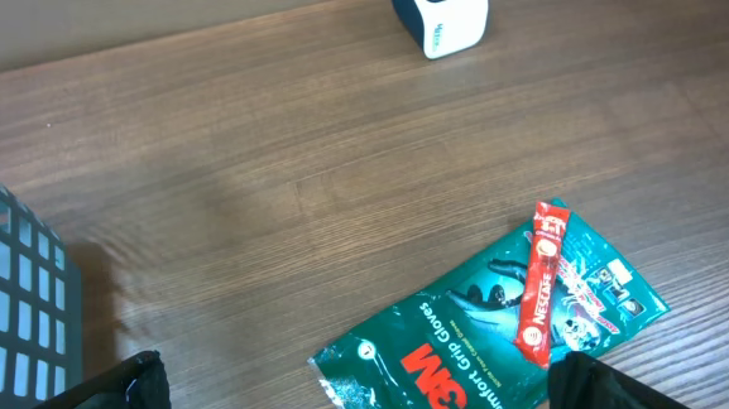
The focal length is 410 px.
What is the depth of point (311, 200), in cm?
42.7
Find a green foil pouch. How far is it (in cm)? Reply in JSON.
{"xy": [432, 384], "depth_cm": 32.8}
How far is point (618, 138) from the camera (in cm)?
46.3
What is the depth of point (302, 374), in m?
0.35
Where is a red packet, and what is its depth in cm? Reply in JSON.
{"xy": [533, 338], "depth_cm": 34.3}
